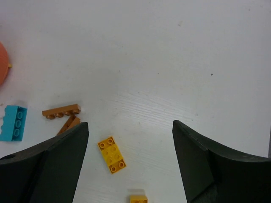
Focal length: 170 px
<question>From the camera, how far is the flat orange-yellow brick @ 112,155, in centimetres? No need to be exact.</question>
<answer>Approx. 31 centimetres</answer>
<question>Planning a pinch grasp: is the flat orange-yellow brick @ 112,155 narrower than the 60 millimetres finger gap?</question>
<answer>Yes</answer>
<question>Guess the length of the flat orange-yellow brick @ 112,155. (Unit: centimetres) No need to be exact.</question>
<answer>Approx. 6 centimetres</answer>
